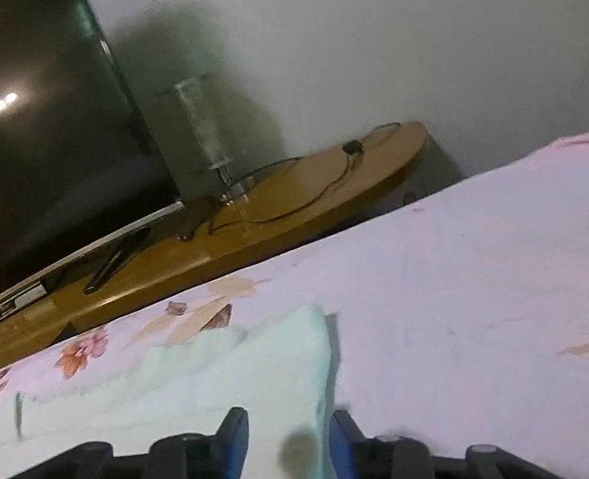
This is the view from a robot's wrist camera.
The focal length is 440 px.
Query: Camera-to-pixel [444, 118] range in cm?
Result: 105.5
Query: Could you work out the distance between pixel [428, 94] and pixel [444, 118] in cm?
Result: 7.3
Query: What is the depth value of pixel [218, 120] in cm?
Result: 95.5
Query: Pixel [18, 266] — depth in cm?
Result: 86.9
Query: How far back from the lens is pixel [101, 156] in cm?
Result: 80.7
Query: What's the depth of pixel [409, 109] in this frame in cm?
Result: 104.9
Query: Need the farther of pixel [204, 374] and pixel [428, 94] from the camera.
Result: pixel [428, 94]
